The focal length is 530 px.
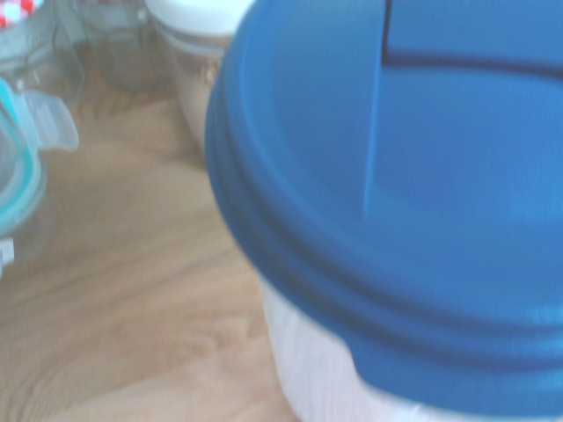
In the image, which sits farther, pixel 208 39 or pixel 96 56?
pixel 96 56

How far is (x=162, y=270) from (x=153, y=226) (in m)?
0.033

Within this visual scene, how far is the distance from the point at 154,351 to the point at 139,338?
0.48 inches

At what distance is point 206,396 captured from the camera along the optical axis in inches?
11.76

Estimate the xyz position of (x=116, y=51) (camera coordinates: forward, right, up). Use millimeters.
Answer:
(395, -122, 114)

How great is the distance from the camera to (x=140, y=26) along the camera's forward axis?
0.379 m

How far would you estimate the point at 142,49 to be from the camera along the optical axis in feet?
1.300

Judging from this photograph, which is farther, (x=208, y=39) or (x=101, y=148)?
(x=101, y=148)

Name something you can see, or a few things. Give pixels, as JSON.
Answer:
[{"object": "blue lid", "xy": [422, 175]}]

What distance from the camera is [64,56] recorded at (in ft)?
1.308

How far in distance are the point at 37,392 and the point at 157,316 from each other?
75 millimetres

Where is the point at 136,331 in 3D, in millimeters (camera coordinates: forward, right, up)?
(318, -86, -75)

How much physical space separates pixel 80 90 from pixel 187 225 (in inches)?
6.00

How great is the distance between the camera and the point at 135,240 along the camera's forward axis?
35.0 cm

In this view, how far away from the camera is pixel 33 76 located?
1.261ft

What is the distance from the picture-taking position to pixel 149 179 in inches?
14.76

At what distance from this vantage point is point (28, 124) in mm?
322
